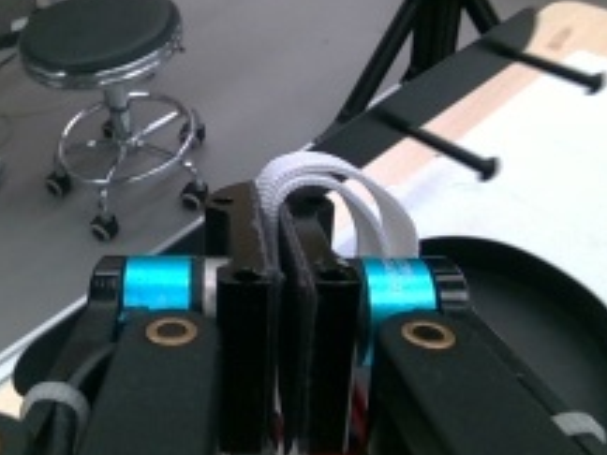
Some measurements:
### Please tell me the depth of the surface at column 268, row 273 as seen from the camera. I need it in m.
Approximately 0.085 m.

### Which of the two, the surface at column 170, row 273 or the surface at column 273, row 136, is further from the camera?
The surface at column 273, row 136.

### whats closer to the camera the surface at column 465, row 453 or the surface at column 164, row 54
The surface at column 465, row 453.

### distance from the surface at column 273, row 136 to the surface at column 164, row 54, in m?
Approximately 0.535 m.

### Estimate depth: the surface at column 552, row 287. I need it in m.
Approximately 0.383 m.

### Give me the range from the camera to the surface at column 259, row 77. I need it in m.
Approximately 1.775 m.

